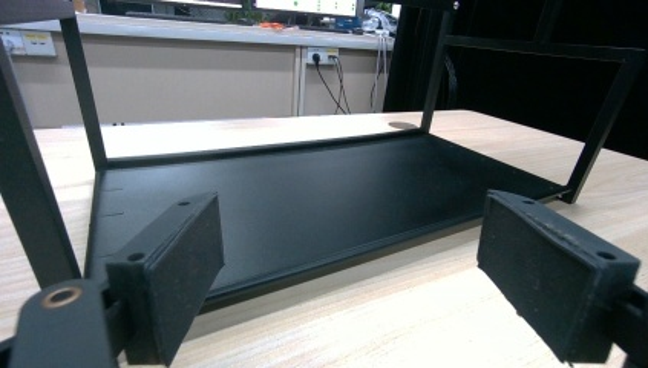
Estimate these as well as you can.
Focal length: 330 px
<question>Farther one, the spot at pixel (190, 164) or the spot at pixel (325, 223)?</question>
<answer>spot at pixel (190, 164)</answer>
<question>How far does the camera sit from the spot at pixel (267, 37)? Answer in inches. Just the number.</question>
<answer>51.9</answer>
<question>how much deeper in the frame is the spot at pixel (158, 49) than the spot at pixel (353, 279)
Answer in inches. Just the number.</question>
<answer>40.1</answer>
